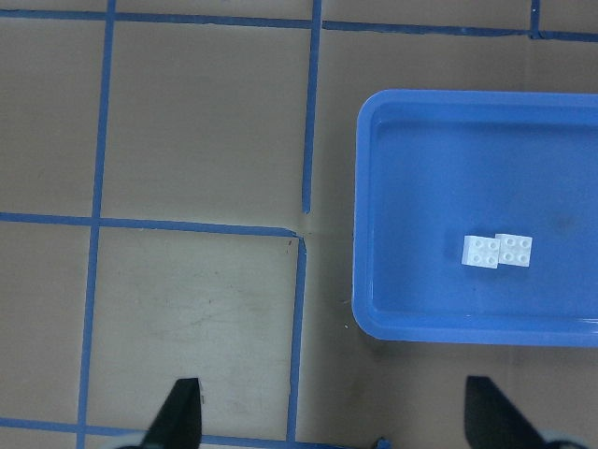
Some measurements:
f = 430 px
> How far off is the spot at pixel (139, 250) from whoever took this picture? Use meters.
0.501 m.
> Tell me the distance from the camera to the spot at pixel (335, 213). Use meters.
0.493 m.
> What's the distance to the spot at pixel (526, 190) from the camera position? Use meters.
0.484 m.
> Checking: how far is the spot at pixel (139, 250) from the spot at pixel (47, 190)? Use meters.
0.130 m.
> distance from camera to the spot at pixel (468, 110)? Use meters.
0.470 m.
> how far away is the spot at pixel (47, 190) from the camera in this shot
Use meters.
0.505 m.
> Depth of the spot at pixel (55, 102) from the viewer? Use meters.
0.507 m.
